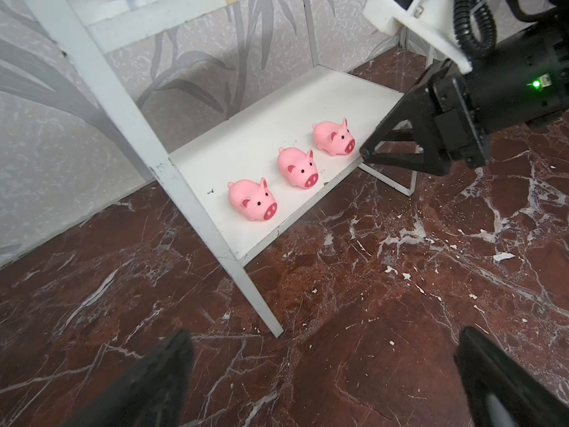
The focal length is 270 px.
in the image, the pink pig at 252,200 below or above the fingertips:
above
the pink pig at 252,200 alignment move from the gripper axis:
left by 0.062 metres; down by 0.030 metres
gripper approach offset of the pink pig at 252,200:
0.151 metres
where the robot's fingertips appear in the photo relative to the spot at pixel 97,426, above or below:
above
